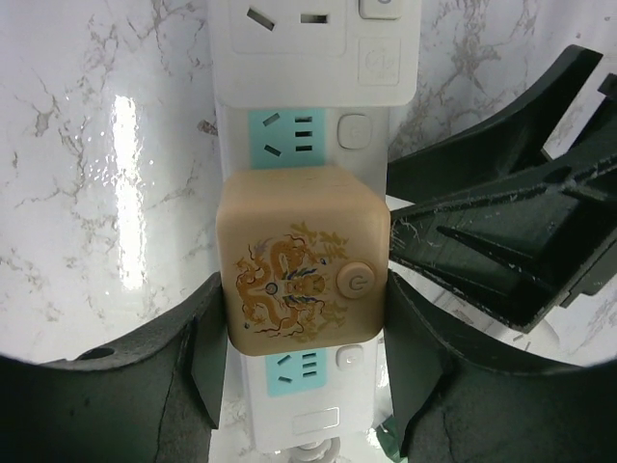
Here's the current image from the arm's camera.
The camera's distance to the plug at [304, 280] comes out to 12.2 cm.
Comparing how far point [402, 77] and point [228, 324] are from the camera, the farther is point [402, 77].
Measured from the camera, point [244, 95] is 14.3 cm away.
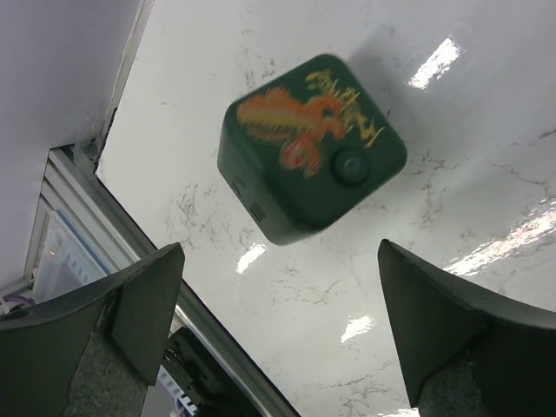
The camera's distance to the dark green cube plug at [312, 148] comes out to 12.2 cm.
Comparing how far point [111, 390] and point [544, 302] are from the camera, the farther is point [544, 302].
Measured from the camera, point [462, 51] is 14.0 cm away.
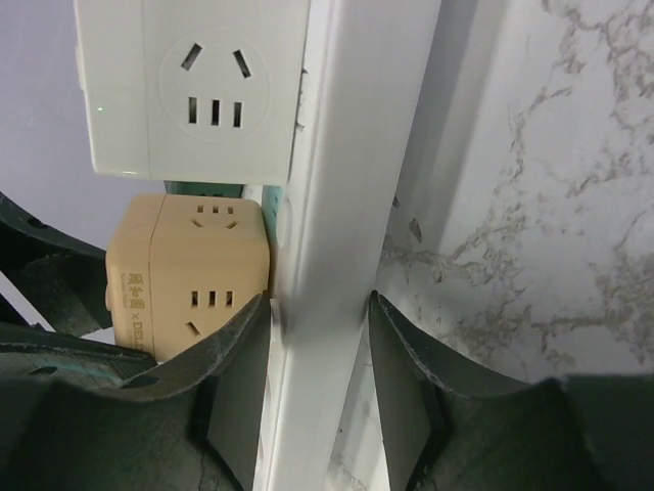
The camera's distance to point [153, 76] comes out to 10.9 cm.
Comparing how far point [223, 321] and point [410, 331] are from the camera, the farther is point [223, 321].
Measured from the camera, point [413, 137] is 14.0 cm away.
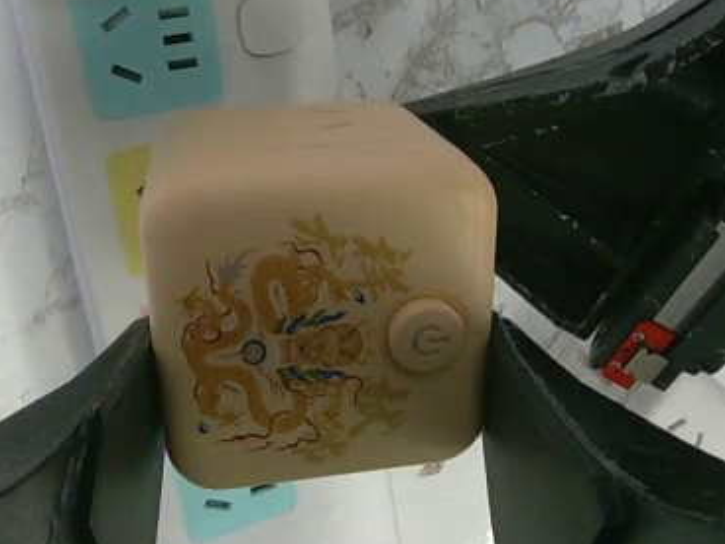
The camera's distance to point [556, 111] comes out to 17.5 cm.
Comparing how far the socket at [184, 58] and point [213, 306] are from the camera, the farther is the socket at [184, 58].
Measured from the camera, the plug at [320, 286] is 11.9 cm away.
